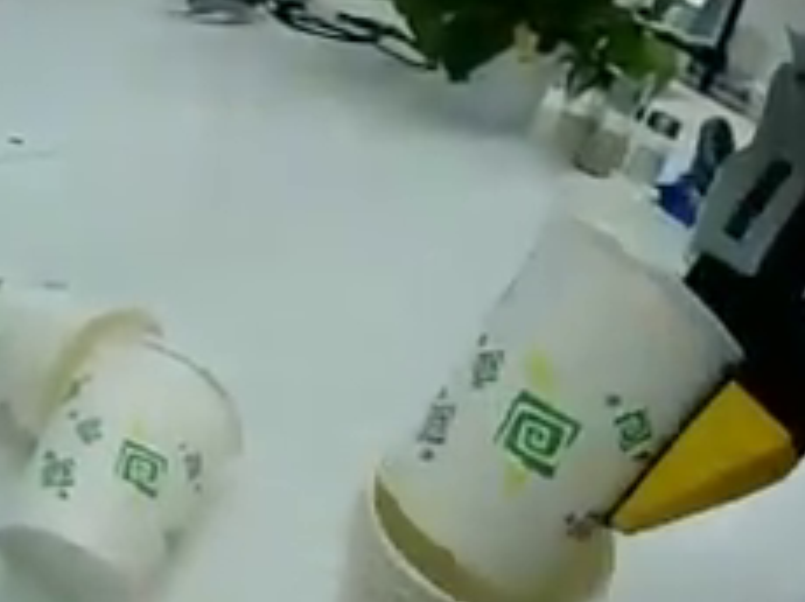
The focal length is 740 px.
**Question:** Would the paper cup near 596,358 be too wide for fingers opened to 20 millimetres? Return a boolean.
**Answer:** true

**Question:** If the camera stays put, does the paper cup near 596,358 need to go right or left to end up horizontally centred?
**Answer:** left

